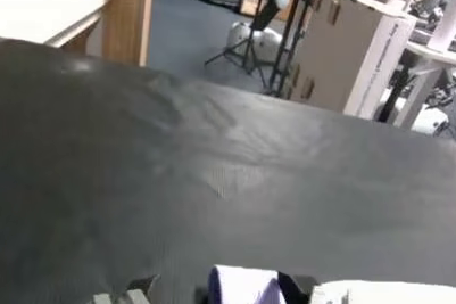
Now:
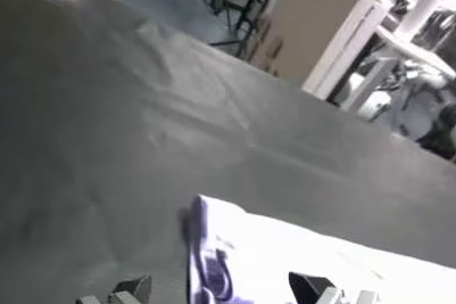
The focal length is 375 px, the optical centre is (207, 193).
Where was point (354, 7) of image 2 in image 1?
[376, 29]
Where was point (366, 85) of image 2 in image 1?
[412, 103]
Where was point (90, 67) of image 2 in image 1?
[99, 120]
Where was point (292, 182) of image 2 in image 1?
[321, 196]
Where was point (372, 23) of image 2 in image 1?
[400, 40]
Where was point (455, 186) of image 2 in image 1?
out of view
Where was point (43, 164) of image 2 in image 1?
[46, 207]
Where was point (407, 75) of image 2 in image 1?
out of view
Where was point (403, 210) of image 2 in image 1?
out of view
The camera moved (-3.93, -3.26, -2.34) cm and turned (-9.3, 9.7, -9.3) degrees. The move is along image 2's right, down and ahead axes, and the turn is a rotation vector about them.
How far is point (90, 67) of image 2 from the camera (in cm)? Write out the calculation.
Same point in image 1: (99, 120)
Lens distortion: small
Corrected for the turn = (99, 120) rotated by (9.3, -9.7, 9.3) degrees = (39, 23)
Shift in x = 39 - 90 = -51 px
Pixels from centre = 39 - 207 = -168 px
Depth = (focal length × move right - pixels from centre × move ahead) / shift = (375 × (-3.93) - (-168) × (-2.34)) / (-51) = (-1473.75 - 393.12) / (-51) = -1866.87 / (-51) = 36.6 cm
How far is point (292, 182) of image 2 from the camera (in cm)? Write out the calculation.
Same point in image 1: (321, 196)
Lens distortion: small
Corrected for the turn = (321, 196) rotated by (9.3, -9.7, 9.3) degrees = (258, 149)
Shift in x = 258 - 292 = -34 px
Pixels from centre = 258 - 207 = 51 px
Depth = (focal length × move right - pixels from centre × move ahead) / shift = (375 × (-3.93) - 51 × (-2.34)) / (-34) = (-1473.75 - (-119.34)) / (-34) = -1354.41 / (-34) = 39.8 cm
